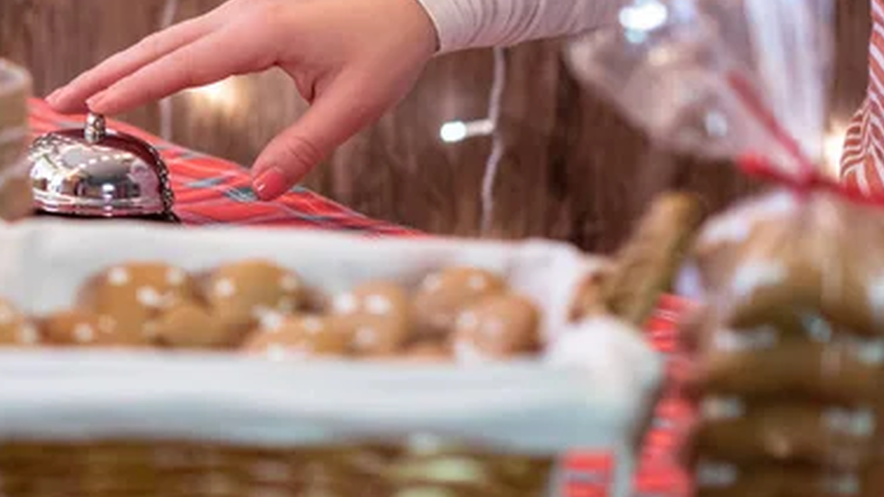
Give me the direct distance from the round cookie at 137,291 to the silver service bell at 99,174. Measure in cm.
42.3 centimetres

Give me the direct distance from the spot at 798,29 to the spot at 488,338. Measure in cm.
14.7 centimetres

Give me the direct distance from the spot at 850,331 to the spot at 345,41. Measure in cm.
58.1 centimetres

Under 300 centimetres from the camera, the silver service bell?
yes

